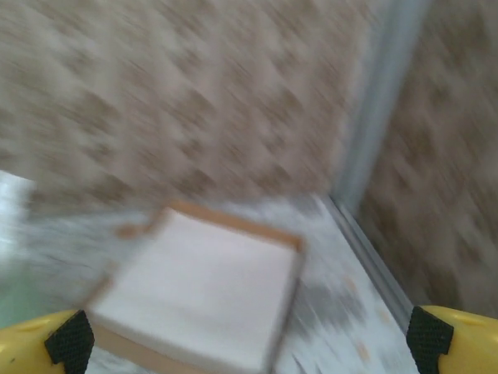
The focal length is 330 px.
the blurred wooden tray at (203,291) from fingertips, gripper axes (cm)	left: 5.0, down: 18.6, forward: 22.9
